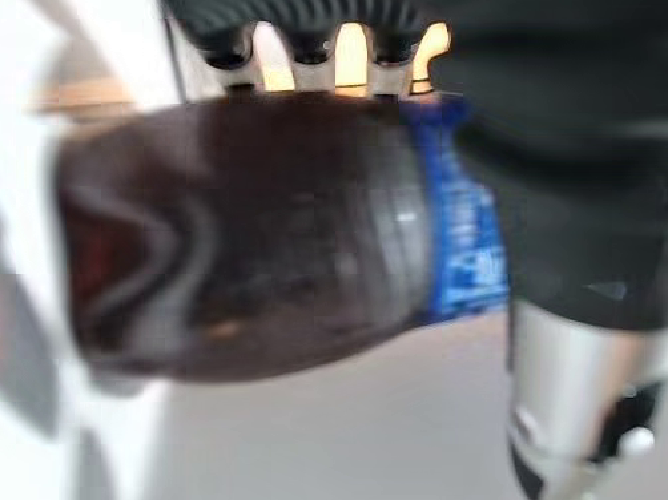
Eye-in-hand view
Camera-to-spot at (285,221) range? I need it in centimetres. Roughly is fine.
8 centimetres, roughly.
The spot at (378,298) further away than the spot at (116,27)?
no
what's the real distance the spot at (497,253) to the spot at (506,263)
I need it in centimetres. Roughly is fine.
Looks like 2 centimetres.
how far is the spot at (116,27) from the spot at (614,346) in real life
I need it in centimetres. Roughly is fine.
About 15 centimetres apart.
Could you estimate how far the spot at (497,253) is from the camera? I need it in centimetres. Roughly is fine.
It's 9 centimetres away.
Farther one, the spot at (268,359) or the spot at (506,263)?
Probably the spot at (268,359).
